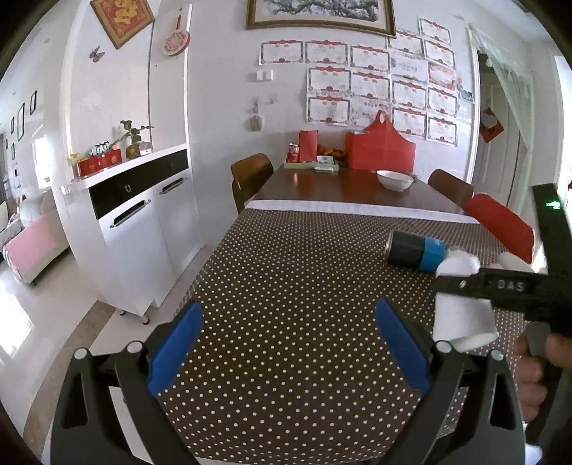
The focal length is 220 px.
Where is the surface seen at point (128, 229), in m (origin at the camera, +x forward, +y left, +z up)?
(0.904, 0.804, 0.049)

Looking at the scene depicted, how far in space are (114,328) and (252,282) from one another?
1310 mm

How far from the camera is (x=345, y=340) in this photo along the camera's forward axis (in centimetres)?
25.5

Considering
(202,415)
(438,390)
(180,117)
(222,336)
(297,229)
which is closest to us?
(438,390)

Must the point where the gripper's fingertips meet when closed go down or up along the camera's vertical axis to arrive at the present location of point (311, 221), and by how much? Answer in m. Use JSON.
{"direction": "up", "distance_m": 0.078}

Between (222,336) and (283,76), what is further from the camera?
(283,76)

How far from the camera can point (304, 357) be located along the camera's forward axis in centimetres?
23.6

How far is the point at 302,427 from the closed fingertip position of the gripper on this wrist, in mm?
155

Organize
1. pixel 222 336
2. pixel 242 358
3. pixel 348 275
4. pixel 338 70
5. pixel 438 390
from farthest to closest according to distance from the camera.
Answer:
pixel 338 70 > pixel 348 275 > pixel 222 336 > pixel 242 358 > pixel 438 390

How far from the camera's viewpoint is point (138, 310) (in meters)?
0.978

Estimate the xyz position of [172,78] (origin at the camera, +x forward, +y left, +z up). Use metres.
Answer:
(1.101, 0.831, 1.159)

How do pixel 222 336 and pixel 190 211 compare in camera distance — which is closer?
pixel 222 336

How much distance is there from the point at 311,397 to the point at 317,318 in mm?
118

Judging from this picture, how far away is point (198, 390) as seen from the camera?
187 millimetres

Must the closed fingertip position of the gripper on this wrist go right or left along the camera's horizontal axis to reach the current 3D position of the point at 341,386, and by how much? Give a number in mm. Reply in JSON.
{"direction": "right", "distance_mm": 60}

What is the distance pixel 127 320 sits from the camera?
1.064m

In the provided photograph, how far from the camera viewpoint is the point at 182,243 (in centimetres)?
146.6

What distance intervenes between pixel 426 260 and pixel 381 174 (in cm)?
66.6

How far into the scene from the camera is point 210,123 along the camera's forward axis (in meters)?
1.308

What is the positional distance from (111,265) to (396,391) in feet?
3.859

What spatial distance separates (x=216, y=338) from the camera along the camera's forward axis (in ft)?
0.832

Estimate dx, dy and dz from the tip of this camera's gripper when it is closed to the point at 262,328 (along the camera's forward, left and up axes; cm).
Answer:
(14.4, 3.2, -8.4)

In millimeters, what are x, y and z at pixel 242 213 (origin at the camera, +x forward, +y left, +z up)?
(596, 125, 70)

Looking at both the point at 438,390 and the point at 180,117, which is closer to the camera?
the point at 438,390

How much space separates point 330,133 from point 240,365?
1.375m

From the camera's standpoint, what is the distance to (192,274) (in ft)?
4.971

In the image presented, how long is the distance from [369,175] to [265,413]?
3.658 feet
